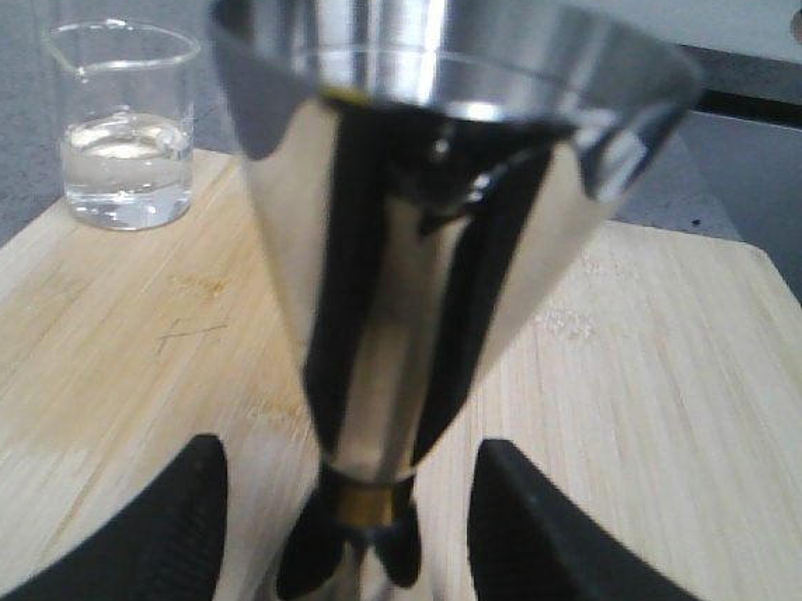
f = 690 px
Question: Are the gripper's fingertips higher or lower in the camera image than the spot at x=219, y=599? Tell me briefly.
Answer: In the camera image, the gripper's fingertips appear higher than the spot at x=219, y=599.

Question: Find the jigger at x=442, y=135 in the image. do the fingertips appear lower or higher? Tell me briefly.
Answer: The fingertips are lower in the image.

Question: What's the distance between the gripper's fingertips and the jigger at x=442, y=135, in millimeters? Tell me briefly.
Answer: Approximately 80 millimeters.

